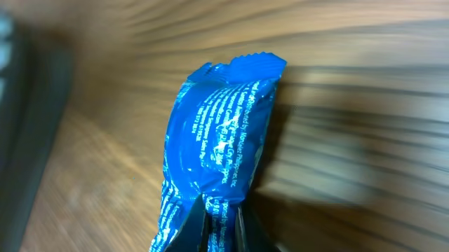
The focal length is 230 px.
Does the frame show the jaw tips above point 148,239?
Yes.
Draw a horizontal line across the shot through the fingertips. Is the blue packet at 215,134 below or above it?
Above.
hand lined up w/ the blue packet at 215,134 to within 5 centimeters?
Yes.
